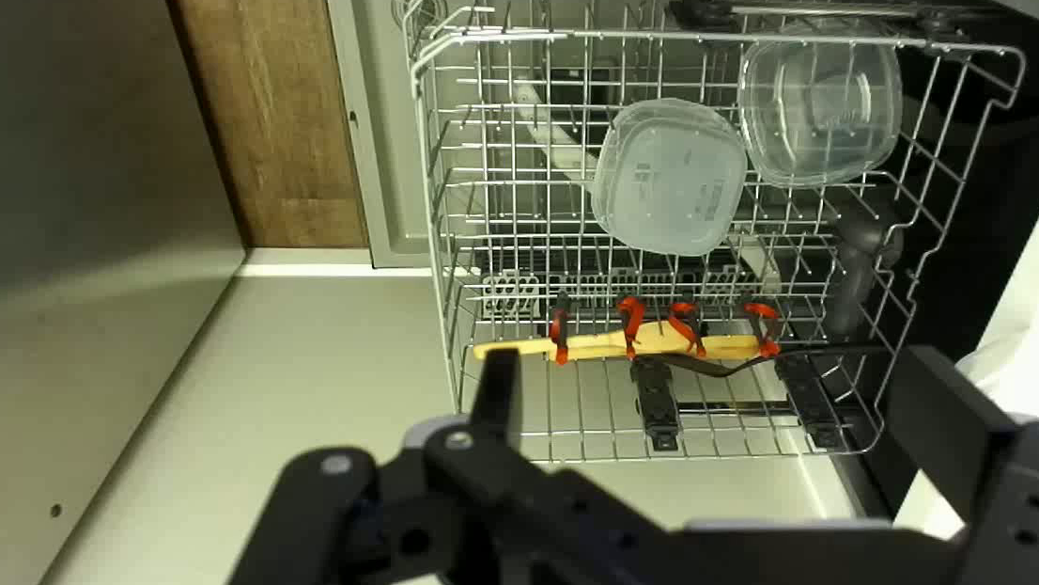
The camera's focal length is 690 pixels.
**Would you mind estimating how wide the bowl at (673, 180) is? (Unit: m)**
0.157

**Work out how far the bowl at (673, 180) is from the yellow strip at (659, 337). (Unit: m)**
0.265

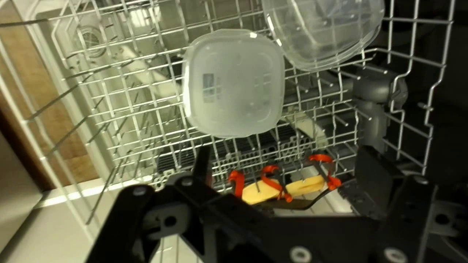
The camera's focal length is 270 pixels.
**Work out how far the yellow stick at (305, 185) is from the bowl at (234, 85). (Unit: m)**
0.302

